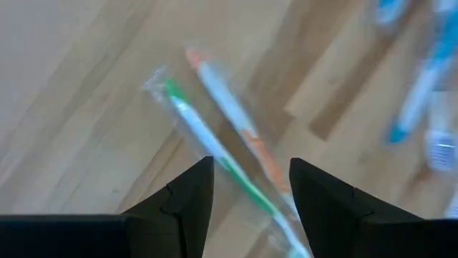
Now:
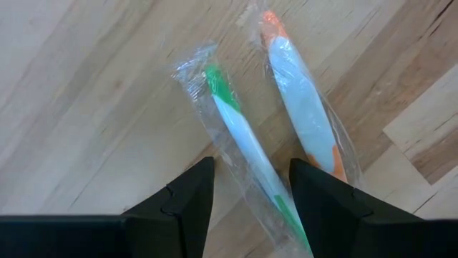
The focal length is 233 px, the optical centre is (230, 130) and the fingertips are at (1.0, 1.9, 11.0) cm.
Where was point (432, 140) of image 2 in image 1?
[319, 109]
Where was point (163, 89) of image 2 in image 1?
[137, 97]
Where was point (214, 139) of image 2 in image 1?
[176, 127]
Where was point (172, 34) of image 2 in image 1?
[139, 61]
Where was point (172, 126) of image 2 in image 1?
[146, 121]
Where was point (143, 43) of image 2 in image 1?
[121, 68]
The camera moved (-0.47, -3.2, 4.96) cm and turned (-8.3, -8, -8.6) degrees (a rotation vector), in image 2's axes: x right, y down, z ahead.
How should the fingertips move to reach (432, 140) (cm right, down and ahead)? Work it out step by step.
Same point in image 1: (319, 109)
Lens distortion: small
Without the rotation = (319, 109) rotated by (8.3, 8, 8.6) degrees = (366, 89)
Disparity in x = 366 - 432 = -66 px
Pixels from centre = 366 - 230 = 136 px
Depth = (focal length * move right - pixels from centre * move ahead) / disparity = (233 * (-0.47) - 136 * 4.96) / (-66) = (-109.51 - 674.56) / (-66) = -784.07 / (-66) = 11.9 cm
Right of the camera ≈ 10.5 cm
Down from the camera ≈ 0.5 cm
From the fingertips = (right, down, depth) - fingertips = (10.5, 0.5, 11.9) - (1.0, 1.9, 11.0) = (9.5, -1.4, 0.9) cm
If I closed now, would that point be between the fingertips? no
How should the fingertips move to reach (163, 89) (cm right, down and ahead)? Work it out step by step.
Same point in image 1: (137, 97)
Lens distortion: small
Without the rotation = (137, 97) rotated by (8.3, 8, 8.6) degrees = (179, 53)
Disparity in y = 53 - 89 = -36 px
Pixels from centre = 53 - 130 = -77 px
Depth = (focal length * move down - pixels from centre * move ahead) / disparity = (233 * (-3.2) - (-77) * 4.96) / (-36) = (-745.6 - (-381.92)) / (-36) = -363.68 / (-36) = 10.1 cm
Right of the camera = (x - centre x) * depth / focal length = (163 - 230) * 10.1 / 233 = -2.9 cm
Down from the camera = (y - centre y) * depth / focal length = (89 - 130) * 10.1 / 233 = -1.8 cm
From the fingertips = (right, down, depth) - fingertips = (-2.9, -1.8, 10.1) - (1.0, 1.9, 11.0) = (-3.9, -3.7, -0.9) cm
If I closed now, would that point be between the fingertips? no
